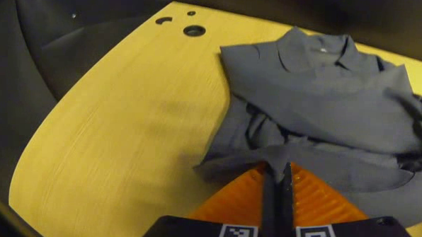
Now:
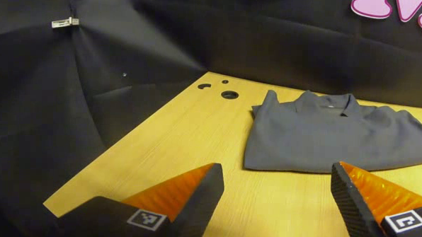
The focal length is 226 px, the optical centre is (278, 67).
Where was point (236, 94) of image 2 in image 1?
[202, 29]
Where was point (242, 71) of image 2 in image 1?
[214, 0]
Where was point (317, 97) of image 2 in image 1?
[307, 37]
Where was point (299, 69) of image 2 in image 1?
[286, 0]
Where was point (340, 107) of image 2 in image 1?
[334, 52]
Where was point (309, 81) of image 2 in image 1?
[299, 14]
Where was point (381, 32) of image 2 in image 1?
out of view
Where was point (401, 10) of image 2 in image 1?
out of view
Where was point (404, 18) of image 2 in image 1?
out of view
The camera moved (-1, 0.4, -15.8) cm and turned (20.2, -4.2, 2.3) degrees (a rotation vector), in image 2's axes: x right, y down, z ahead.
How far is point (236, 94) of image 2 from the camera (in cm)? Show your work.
Same point in image 1: (202, 29)
Lens distortion: too large to triangulate
Depth ~ 68.2 cm
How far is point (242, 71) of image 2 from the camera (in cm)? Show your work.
Same point in image 1: (214, 0)
Lens distortion: too large to triangulate
Depth ~ 76.4 cm
